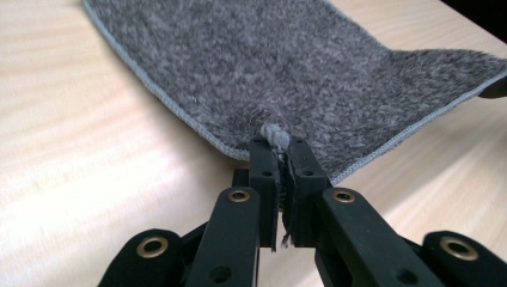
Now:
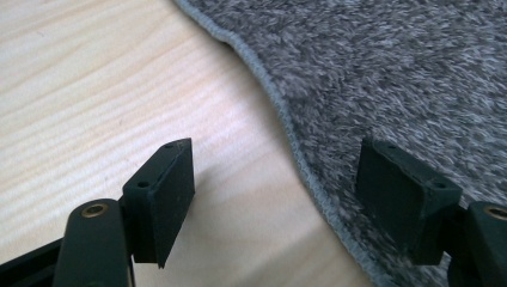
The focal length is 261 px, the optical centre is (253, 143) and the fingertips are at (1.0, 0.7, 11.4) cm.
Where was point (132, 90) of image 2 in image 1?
[81, 148]
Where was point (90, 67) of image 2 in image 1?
[42, 121]
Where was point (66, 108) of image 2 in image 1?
[10, 160]
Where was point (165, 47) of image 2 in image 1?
[118, 112]
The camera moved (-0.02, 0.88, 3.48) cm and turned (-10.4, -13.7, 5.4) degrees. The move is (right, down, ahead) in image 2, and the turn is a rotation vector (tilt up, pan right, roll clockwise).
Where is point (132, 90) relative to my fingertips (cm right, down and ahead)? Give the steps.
Same point in image 1: (81, 148)
Lens distortion: small
Corrected for the turn = (81, 148) rotated by (10.4, 13.7, -5.4) degrees = (158, 114)
Shift in x = 158 - 132 = 26 px
Pixels from centre = 158 - 253 = -95 px
Depth = (focal length × move right - pixels from centre × move ahead) / shift = (261 × (-0.02) - (-95) × 3.48) / 26 = (-5.22 - (-330.6)) / 26 = 325.38 / 26 = 12.5 cm
Right of the camera = (x - centre x) × depth / focal length = (132 - 253) × 12.5 / 261 = -5.8 cm
Down from the camera = (y - centre y) × depth / focal length = (90 - 143) × 12.5 / 261 = -2.5 cm
From the fingertips = (right, down, depth) - fingertips = (-5.8, -2.5, 12.5) - (1.0, 0.7, 11.4) = (-6.8, -3.2, 1.1) cm
Would closing now pinch that exact spot? no
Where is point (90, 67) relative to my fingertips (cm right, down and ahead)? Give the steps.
Same point in image 1: (42, 121)
Lens distortion: small
Corrected for the turn = (42, 121) rotated by (10.4, 13.7, -5.4) degrees = (123, 94)
Shift in x = 123 - 90 = 33 px
Pixels from centre = 123 - 253 = -130 px
Depth = (focal length × move right - pixels from centre × move ahead) / shift = (261 × (-0.02) - (-130) × 3.48) / 33 = (-5.22 - (-452.4)) / 33 = 447.18 / 33 = 13.6 cm
Right of the camera ≈ -8.7 cm
Down from the camera ≈ -4.0 cm
From the fingertips = (right, down, depth) - fingertips = (-8.7, -4.0, 13.6) - (1.0, 0.7, 11.4) = (-9.7, -4.7, 2.2) cm
Would closing now pinch that exact spot? no
